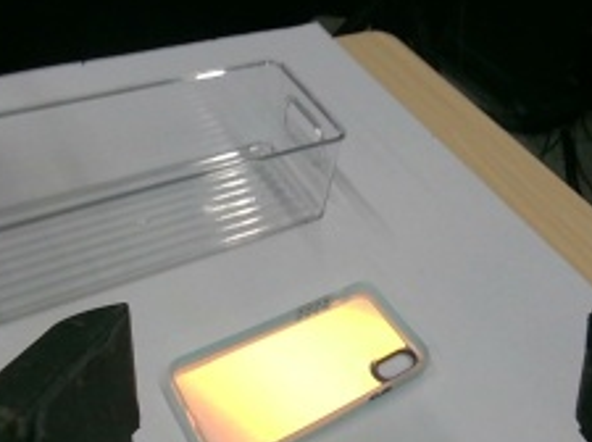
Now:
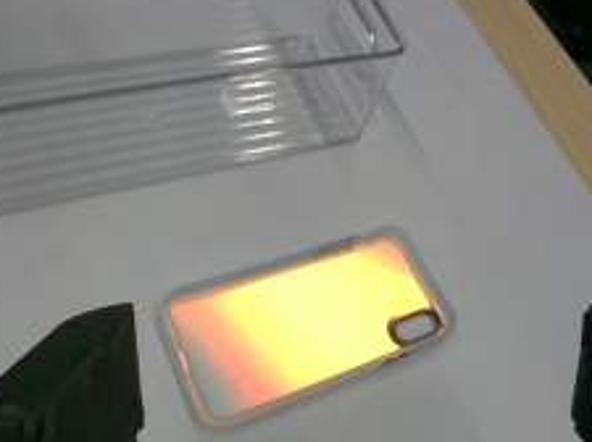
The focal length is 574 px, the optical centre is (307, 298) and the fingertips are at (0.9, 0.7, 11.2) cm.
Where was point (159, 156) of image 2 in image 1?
[151, 253]
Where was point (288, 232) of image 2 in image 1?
[270, 300]
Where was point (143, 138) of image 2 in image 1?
[136, 239]
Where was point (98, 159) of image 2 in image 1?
[99, 261]
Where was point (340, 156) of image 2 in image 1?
[308, 232]
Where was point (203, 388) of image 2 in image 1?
[210, 440]
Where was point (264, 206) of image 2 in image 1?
[247, 281]
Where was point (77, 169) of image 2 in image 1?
[82, 272]
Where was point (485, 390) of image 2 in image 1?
[468, 412]
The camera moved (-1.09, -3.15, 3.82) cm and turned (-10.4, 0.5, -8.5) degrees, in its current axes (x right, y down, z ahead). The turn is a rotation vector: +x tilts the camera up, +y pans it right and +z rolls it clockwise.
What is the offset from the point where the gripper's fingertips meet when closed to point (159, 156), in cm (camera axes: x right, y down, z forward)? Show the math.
Match in image 1: (151, 253)
Lens distortion: small
With the camera's turn undone = (151, 253) rotated by (10.4, -0.5, 8.5) degrees = (157, 121)
Disparity in y = 121 - 156 = -35 px
Pixels from centre = 121 - 298 = -177 px
Depth = (focal length * move down - pixels from centre * move ahead) / disparity = (574 * (-3.15) - (-177) * 3.82) / (-35) = (-1808.1 - (-676.14)) / (-35) = -1131.96 / (-35) = 32.3 cm
Right of the camera = (x - centre x) * depth / focal length = (159 - 307) * 32.3 / 574 = -8.3 cm
Down from the camera = (y - centre y) * depth / focal length = (156 - 298) * 32.3 / 574 = -8.0 cm
Offset = (right, down, depth) - fingertips = (-8.3, -8.0, 32.3) - (0.9, 0.7, 11.2) = (-9.2, -8.7, 21.1) cm
Between the fingers? no
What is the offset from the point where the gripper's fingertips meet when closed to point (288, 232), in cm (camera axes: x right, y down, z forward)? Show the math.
Match in image 1: (270, 300)
Lens distortion: small
With the camera's turn undone = (270, 300) rotated by (10.4, -0.5, 8.5) degrees = (272, 189)
Disparity in y = 189 - 232 = -43 px
Pixels from centre = 189 - 298 = -109 px
Depth = (focal length * move down - pixels from centre * move ahead) / disparity = (574 * (-3.15) - (-109) * 3.82) / (-43) = (-1808.1 - (-416.38)) / (-43) = -1391.72 / (-43) = 32.4 cm
Right of the camera = (x - centre x) * depth / focal length = (288 - 307) * 32.4 / 574 = -1.1 cm
Down from the camera = (y - centre y) * depth / focal length = (232 - 298) * 32.4 / 574 = -3.7 cm
Offset = (right, down, depth) - fingertips = (-1.1, -3.7, 32.4) - (0.9, 0.7, 11.2) = (-2.0, -4.4, 21.2) cm
Between the fingers? no
